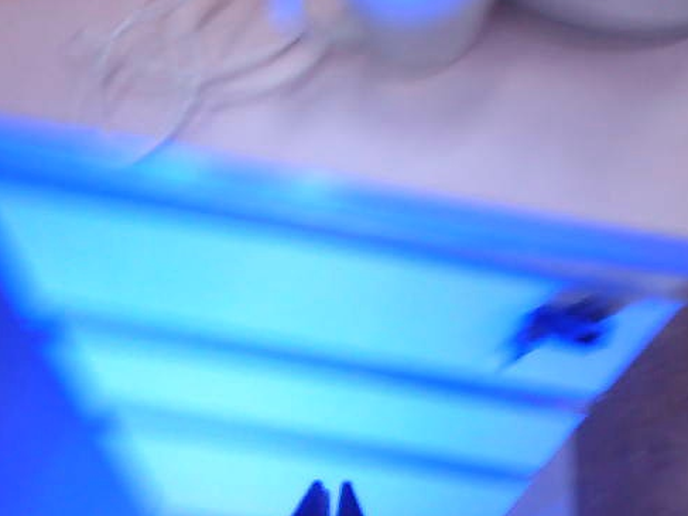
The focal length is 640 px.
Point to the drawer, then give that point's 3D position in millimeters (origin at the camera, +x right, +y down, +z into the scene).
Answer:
[283,286], at (-37, 17, 402)

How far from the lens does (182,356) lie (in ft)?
1.684

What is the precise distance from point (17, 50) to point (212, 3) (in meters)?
0.111

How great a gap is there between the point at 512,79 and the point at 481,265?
0.368 feet

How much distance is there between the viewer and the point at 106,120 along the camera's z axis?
0.337 metres

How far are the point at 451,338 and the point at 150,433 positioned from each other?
1.283 feet

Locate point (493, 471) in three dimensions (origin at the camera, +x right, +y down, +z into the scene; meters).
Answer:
(0.144, 0.204, 0.617)

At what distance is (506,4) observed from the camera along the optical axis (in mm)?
392

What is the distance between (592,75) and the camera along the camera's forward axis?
14.64 inches

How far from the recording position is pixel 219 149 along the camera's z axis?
33.0cm

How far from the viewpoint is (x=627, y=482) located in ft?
3.230

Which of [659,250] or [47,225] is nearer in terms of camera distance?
[659,250]

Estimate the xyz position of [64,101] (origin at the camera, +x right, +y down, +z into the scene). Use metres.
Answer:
(-0.145, -0.082, 0.344)

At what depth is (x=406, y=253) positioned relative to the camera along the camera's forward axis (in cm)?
35.2

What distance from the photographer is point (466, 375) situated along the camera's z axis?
0.463m

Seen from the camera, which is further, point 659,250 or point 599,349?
point 599,349

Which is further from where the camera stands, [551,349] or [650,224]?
[551,349]

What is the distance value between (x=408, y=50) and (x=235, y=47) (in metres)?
0.102
